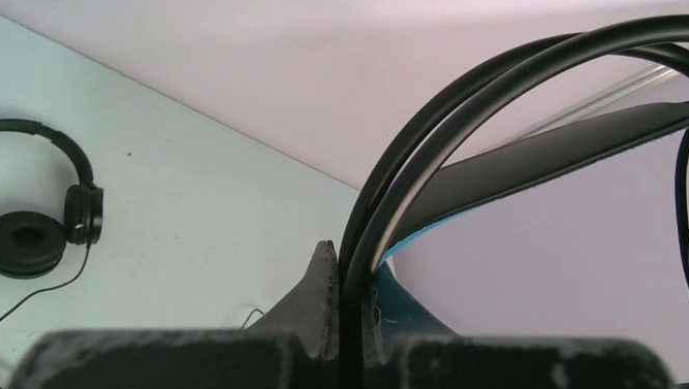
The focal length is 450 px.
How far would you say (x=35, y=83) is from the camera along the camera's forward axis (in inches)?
22.65

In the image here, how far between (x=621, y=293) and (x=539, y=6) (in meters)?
0.533

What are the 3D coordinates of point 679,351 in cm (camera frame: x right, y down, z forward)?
(56.0, 26.3, 71.5)

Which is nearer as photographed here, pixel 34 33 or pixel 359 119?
pixel 34 33

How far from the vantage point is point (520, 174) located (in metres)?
0.117

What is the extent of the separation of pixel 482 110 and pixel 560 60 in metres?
0.022

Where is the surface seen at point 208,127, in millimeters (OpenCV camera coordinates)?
(-239, -118, 788)

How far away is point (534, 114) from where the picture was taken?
0.932 m

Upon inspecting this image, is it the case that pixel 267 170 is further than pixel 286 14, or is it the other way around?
pixel 267 170

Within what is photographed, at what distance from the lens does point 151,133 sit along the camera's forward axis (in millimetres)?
686

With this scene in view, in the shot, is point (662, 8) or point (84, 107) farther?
point (662, 8)

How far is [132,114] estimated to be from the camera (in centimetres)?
67.4

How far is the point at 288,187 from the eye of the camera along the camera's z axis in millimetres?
895

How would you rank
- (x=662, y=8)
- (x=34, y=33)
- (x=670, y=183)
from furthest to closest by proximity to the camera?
(x=670, y=183)
(x=662, y=8)
(x=34, y=33)

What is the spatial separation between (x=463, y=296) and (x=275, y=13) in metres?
0.712

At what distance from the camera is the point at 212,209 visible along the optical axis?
0.716 m

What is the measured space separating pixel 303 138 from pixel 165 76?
0.935ft

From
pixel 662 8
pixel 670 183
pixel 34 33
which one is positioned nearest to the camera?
pixel 34 33

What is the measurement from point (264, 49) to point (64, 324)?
0.456m

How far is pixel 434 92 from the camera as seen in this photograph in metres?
0.830

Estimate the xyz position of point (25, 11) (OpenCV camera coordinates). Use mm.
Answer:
(-412, -236, 584)

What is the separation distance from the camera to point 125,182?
2.021 feet

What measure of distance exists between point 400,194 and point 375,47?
0.662 meters
